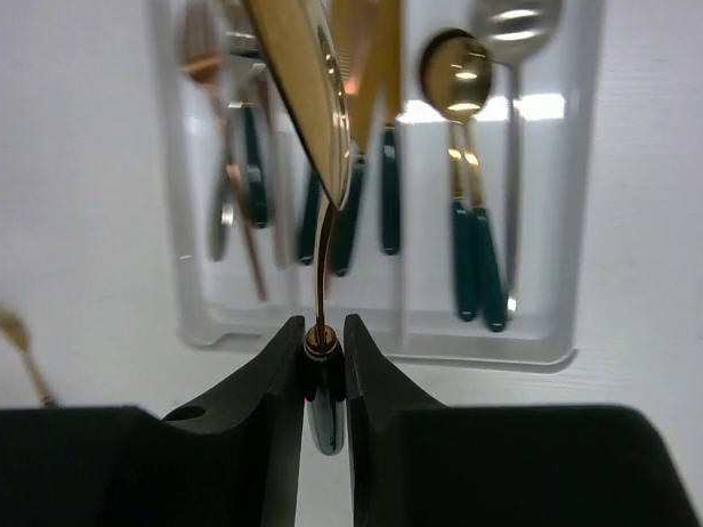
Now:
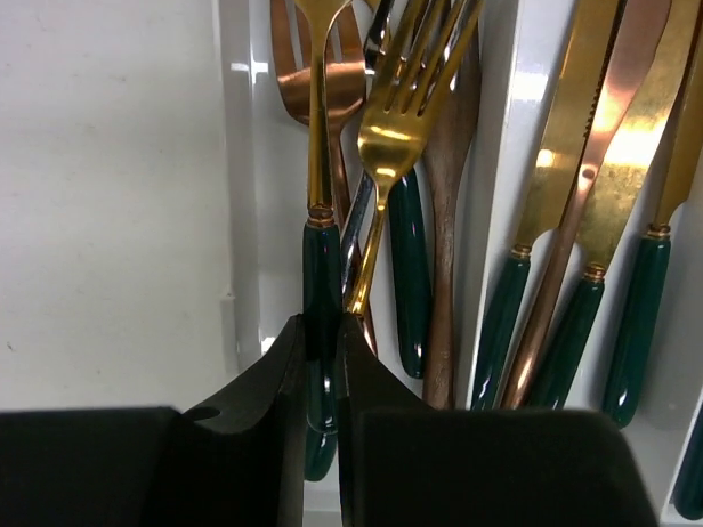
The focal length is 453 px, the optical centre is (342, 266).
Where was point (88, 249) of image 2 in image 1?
[115, 159]
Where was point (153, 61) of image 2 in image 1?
[142, 61]
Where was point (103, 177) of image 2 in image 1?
[122, 120]
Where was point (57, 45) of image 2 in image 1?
[103, 58]
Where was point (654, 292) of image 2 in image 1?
[390, 161]
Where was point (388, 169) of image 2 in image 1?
[236, 99]
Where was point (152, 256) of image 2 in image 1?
[144, 161]
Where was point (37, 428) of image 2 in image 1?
on the gripper
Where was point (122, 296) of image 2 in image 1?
[131, 185]
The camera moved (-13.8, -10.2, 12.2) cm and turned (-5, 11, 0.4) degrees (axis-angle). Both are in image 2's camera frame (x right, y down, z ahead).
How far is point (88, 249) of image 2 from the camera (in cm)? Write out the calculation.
Match in image 1: (115, 159)
Lens distortion: small
Corrected for the turn = (115, 159) rotated by (5, -11, -0.4) degrees = (-17, 101)
Parallax in y = 101 - 249 = -148 px
Pixels from centre = 101 - 266 = -165 px
Depth = (focal length · move down - pixels from centre · move ahead) / parallax = (453 · (-10.2) - (-165) · 12.2) / (-148) = (-4620.6 - (-2013)) / (-148) = -2607.6 / (-148) = 17.6 cm
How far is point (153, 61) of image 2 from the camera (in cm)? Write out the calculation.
Match in image 1: (142, 61)
Lens distortion: small
Corrected for the turn = (142, 61) rotated by (5, -11, -0.4) degrees = (11, -15)
Parallax in x = 11 - 153 = -142 px
Pixels from centre = 11 - 342 = -331 px
Depth = (focal length · move right - pixels from centre · move ahead) / parallax = (453 · (-13.8) - (-331) · 12.2) / (-142) = (-6251.4 - (-4038.2)) / (-142) = -2213.2 / (-142) = 15.6 cm
